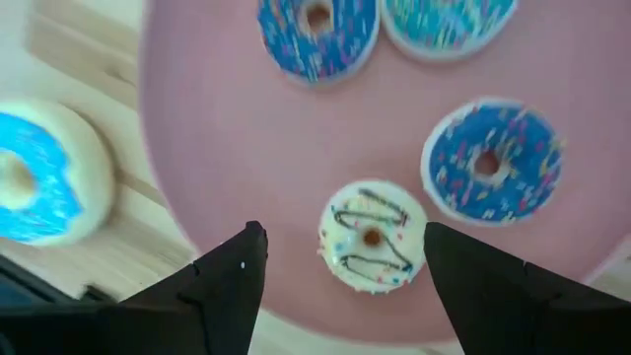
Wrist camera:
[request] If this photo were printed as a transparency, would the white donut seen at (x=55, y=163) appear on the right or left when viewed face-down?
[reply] Right
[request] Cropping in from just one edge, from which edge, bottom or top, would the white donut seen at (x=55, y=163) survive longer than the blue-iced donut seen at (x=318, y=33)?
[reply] Top
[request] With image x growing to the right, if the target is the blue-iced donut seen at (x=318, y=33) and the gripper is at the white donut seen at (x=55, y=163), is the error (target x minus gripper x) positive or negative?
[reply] Positive
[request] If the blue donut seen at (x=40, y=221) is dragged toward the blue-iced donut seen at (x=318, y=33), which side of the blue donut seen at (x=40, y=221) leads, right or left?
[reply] Right
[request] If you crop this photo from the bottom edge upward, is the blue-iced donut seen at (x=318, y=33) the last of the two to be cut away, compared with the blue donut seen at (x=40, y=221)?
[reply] Yes
